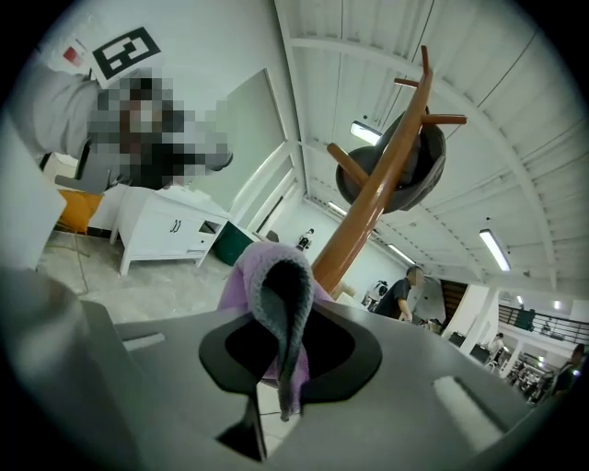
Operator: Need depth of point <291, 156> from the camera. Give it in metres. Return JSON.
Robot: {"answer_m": 2.88}
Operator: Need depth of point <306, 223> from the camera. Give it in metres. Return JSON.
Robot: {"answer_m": 4.75}
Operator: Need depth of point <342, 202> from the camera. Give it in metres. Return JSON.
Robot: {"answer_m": 3.92}
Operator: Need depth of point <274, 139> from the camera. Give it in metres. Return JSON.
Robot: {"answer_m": 2.19}
